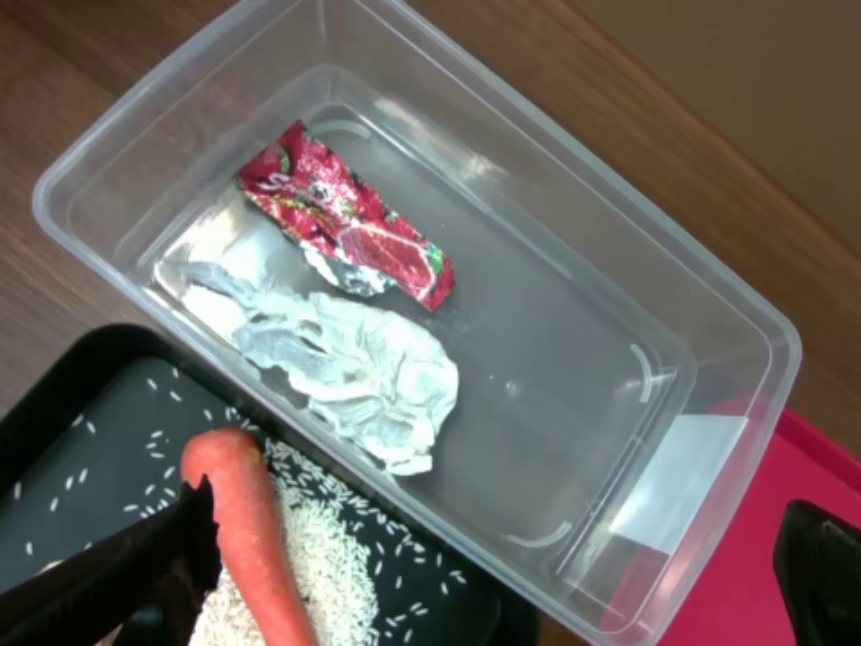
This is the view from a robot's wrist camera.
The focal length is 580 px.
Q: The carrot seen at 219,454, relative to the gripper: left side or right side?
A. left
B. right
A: A
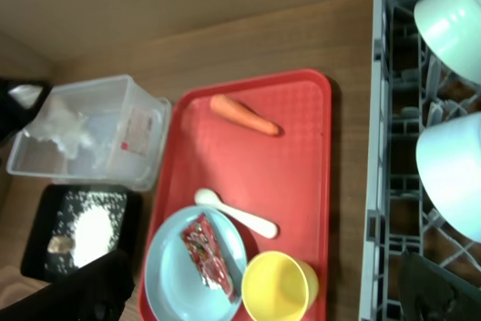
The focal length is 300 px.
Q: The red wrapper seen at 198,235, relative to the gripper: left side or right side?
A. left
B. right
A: A
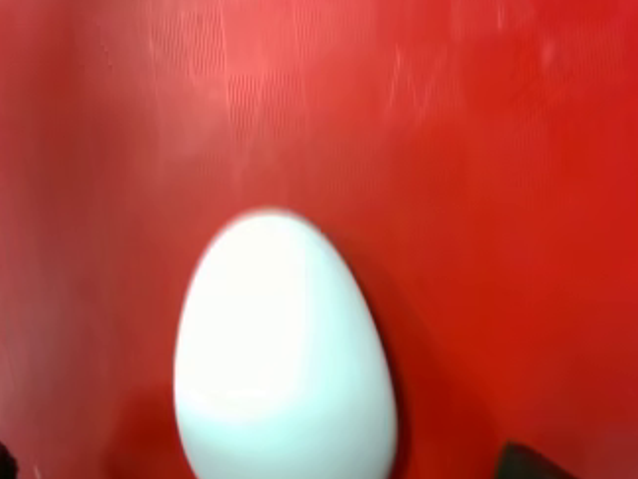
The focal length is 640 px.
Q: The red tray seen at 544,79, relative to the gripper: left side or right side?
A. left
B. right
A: B
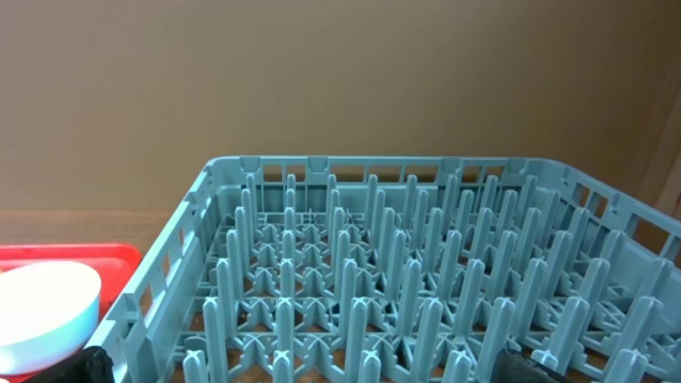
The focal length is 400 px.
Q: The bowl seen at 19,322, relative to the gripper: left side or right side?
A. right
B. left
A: B
